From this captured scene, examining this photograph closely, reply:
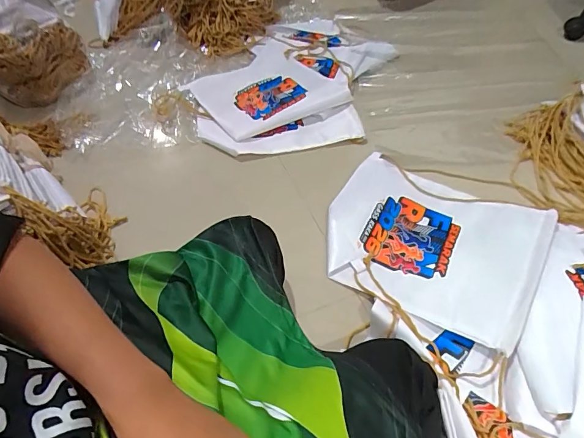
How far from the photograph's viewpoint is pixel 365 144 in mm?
927

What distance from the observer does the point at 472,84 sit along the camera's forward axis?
3.454 feet

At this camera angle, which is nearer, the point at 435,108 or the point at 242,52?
the point at 435,108

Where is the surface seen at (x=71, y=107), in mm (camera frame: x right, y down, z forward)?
(-553, -279, 1032)

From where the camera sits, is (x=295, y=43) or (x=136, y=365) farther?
(x=295, y=43)

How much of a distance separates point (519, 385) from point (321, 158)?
1.814 ft

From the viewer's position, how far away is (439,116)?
100.7 cm

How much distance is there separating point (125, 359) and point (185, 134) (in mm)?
691

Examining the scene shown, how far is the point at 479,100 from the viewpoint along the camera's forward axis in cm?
102.9

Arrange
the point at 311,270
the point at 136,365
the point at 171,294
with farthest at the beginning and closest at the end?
the point at 311,270
the point at 171,294
the point at 136,365

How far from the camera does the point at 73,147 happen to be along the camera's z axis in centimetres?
90.9

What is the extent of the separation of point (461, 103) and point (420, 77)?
4.77 inches

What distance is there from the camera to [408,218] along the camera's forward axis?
809 mm

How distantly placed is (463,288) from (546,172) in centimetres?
39.1

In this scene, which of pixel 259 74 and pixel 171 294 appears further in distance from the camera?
pixel 259 74

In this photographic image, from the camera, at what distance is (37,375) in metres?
0.301

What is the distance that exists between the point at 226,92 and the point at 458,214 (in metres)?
0.604

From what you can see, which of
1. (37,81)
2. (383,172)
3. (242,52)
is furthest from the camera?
(242,52)

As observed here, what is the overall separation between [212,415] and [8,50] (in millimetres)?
971

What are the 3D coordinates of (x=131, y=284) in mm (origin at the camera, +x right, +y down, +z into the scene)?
(-200, 82, 513)

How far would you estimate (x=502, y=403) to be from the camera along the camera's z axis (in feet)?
1.899

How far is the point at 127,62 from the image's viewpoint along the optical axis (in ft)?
3.594

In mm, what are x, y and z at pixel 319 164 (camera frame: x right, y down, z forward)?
(60, -119, 892)
